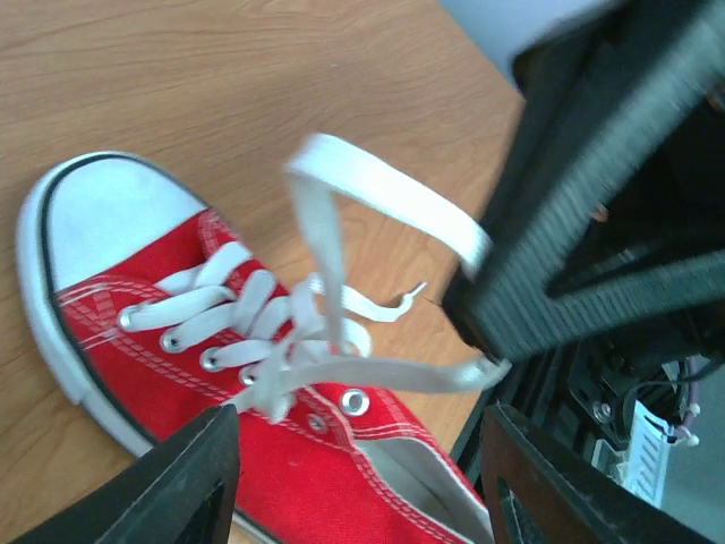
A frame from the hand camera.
side offset from the fingertips to the white sole near [57, 350] (centimeters)	left 10.8
side offset from the fingertips to the shoe near [160, 320] (centimeters)	left 7.2
TCP advance needed to reach the shoe near [160, 320] (centimeters)	6.5
